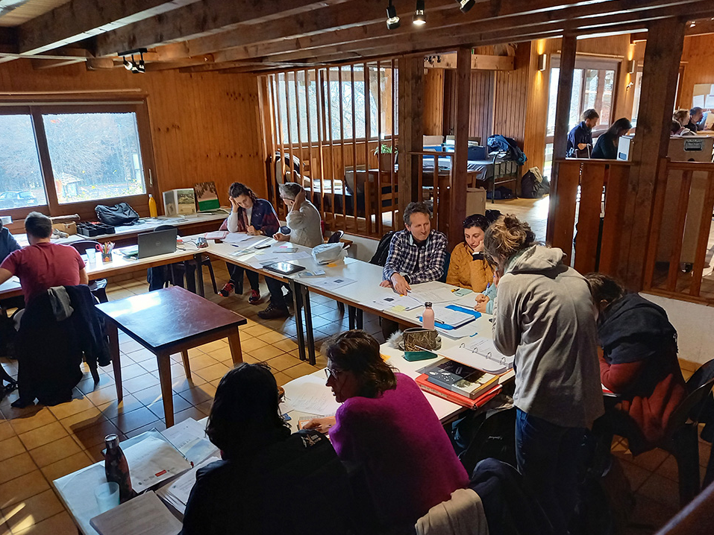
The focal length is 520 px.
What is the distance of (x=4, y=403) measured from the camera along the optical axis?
3.82 meters

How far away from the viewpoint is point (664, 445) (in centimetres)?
235

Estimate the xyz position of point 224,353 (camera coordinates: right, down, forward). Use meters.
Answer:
(-1.17, 0.76, 4.60)

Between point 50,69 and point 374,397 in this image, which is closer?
point 374,397

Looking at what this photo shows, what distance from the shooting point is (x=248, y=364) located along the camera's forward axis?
1.58 m

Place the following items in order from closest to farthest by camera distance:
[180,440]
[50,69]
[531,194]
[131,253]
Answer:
[180,440]
[131,253]
[50,69]
[531,194]

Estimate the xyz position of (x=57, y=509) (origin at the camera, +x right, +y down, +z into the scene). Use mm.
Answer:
(-1594, 1290, 2764)

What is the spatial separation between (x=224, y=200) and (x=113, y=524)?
20.5 ft

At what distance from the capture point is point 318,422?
214 centimetres

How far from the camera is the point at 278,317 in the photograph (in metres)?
5.35

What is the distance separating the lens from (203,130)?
7.24 meters

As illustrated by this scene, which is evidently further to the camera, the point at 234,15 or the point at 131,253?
the point at 131,253

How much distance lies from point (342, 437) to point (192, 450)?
2.40 ft

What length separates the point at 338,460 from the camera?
5.08 feet

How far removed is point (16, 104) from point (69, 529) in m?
5.03

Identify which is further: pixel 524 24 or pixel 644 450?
pixel 524 24

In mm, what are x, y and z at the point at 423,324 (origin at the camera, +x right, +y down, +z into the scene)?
(394, 339, 3119)

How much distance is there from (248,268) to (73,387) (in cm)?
167

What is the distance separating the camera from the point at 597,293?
2.51m

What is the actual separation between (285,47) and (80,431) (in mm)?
3917

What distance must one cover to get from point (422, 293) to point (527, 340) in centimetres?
163

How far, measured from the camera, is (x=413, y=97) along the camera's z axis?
5.59 m

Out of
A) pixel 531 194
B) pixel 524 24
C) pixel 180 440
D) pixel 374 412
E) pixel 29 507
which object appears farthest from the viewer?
pixel 531 194
